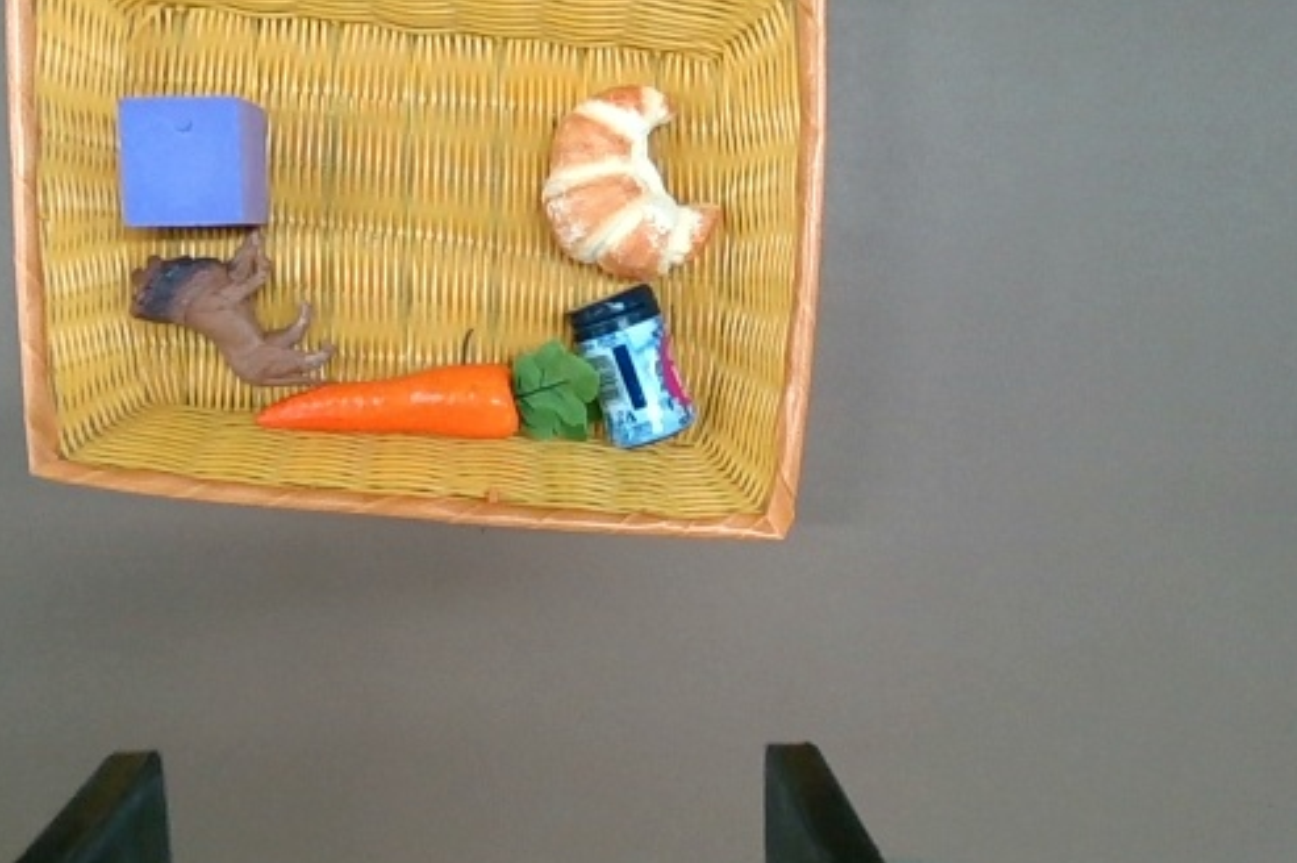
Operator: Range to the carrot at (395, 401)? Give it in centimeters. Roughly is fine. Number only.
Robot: 55
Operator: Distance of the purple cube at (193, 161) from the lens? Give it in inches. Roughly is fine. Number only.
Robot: 20
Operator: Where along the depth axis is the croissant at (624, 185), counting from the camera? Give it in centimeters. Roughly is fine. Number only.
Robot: 51
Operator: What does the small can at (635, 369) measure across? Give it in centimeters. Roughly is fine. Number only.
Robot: 4
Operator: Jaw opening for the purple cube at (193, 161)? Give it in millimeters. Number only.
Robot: 71
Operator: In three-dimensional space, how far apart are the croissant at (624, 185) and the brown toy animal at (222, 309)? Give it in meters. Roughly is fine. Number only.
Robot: 0.22
